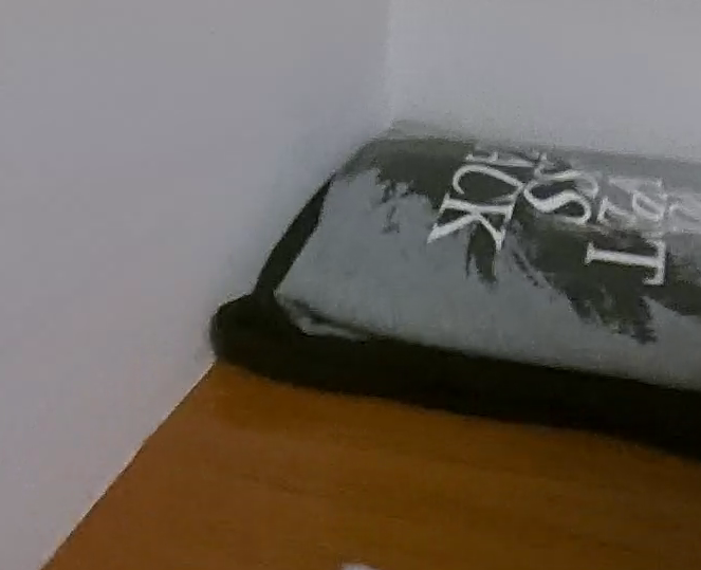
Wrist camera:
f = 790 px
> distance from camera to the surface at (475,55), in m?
about 0.528 m
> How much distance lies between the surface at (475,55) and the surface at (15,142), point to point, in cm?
about 40.0 cm
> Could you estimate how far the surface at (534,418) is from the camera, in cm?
about 28.8 cm
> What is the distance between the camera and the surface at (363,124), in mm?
about 489 mm
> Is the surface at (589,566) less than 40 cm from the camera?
yes
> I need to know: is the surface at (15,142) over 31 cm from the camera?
no
